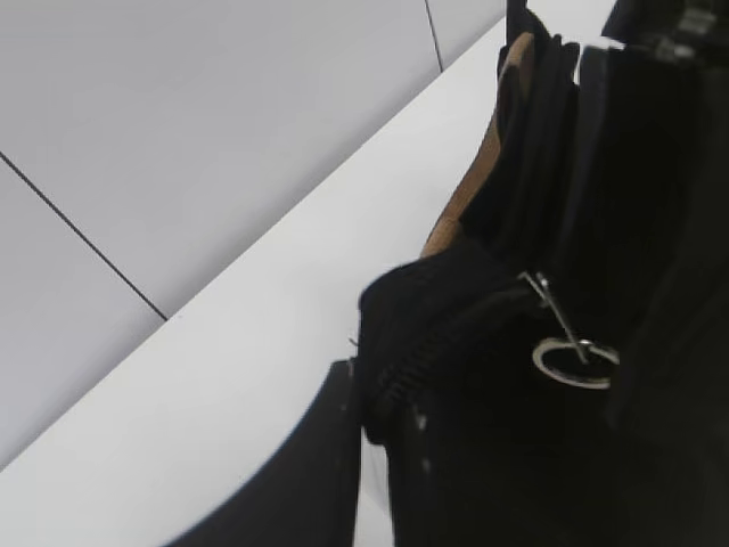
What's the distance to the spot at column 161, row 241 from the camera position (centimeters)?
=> Depth: 48.4 cm.
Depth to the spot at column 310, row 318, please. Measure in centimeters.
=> It's about 39.3 cm away.
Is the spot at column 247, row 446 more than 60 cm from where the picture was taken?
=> No.
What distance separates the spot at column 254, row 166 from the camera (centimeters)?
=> Depth: 50.9 cm.
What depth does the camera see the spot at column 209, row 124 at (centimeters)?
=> It's about 46.7 cm away.
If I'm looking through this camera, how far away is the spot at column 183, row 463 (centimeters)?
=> Around 35.1 cm.
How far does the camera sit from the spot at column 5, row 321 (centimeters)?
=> Its depth is about 43.6 cm.
